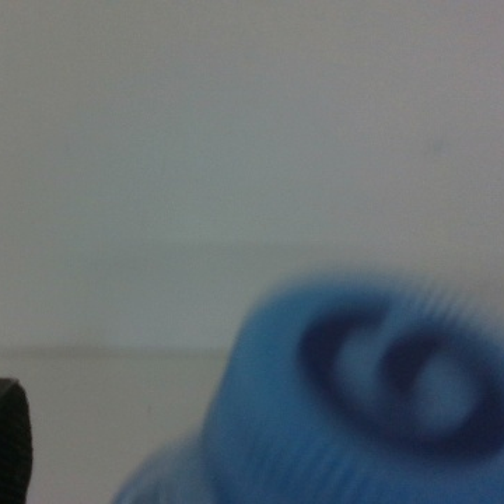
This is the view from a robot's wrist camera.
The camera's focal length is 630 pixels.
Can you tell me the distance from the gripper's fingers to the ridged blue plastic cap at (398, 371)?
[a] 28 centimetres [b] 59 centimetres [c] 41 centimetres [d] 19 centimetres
d
